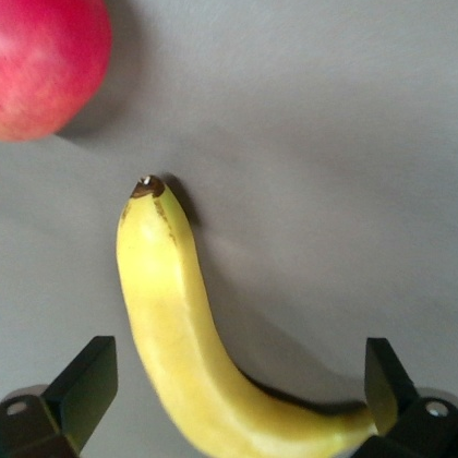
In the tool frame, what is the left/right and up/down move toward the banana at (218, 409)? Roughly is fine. 1 cm left, 5 cm down
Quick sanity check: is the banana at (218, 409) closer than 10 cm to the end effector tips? yep
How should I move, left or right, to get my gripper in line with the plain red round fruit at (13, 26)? left
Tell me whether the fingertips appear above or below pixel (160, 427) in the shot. above
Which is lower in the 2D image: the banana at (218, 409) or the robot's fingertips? the banana at (218, 409)
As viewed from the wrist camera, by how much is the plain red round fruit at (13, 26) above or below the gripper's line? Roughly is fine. 12 cm up
